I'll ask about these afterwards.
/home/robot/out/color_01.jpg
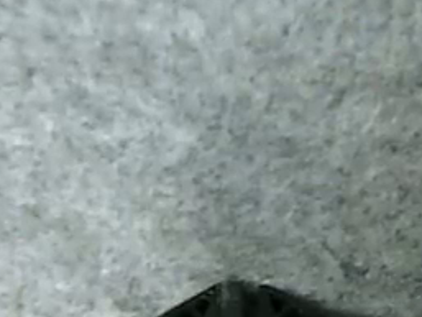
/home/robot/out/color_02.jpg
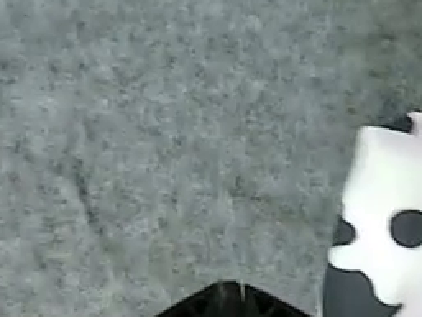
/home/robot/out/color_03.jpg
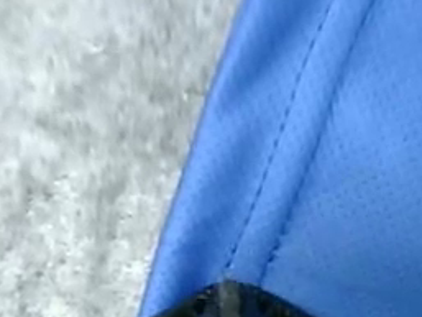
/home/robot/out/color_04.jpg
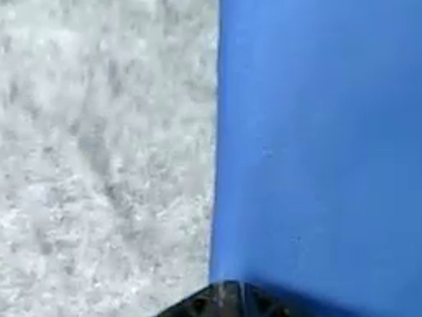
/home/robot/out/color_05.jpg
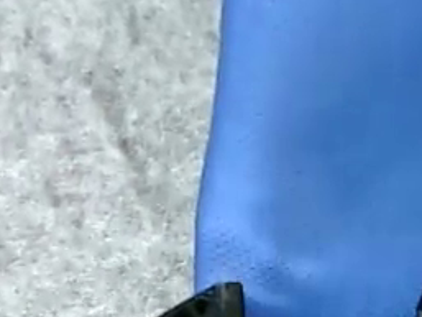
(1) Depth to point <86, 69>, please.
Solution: Relative to the camera, point <86, 69> sits at a depth of 13.9 centimeters.
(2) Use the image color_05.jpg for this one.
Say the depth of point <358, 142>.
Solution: Along the camera's viewing axis, point <358, 142> is 12.9 centimeters out.
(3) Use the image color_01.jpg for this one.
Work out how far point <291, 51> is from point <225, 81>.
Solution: Point <291, 51> and point <225, 81> sit about 1.0 centimeters from each other.
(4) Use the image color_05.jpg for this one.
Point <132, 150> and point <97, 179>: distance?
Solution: As the crow flies, point <132, 150> to point <97, 179> is 1.0 centimeters.
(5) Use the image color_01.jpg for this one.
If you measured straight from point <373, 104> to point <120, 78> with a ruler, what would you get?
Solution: The direct distance between point <373, 104> and point <120, 78> works out to 3.5 centimeters.
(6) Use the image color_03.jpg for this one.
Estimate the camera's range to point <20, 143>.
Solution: The depth at point <20, 143> is 12.6 centimeters.
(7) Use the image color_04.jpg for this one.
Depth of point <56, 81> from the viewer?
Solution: The distance between the lens and point <56, 81> is 14.2 centimeters.
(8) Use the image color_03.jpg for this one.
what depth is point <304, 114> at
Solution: Point <304, 114> has a depth from the camera of 11.5 centimeters.
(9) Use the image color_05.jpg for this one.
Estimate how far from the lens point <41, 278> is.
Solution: Point <41, 278> lies at roughly 16.1 centimeters from the camera.
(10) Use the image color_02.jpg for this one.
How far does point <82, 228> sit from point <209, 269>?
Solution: Measured point to point, point <209, 269> and point <82, 228> are 3.5 centimeters apart.
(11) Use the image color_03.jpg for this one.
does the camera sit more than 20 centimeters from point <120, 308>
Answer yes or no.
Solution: no
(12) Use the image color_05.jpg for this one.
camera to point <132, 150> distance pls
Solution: From where the picture was taken, point <132, 150> is about 14.6 centimeters away.
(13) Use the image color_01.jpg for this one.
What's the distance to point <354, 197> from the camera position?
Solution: The depth of point <354, 197> is 10.8 centimeters.
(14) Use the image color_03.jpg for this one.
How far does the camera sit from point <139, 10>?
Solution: The estimated depth of point <139, 10> from the camera is 12.0 centimeters.
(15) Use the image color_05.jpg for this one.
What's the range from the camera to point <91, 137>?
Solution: The depth of point <91, 137> is 14.5 centimeters.
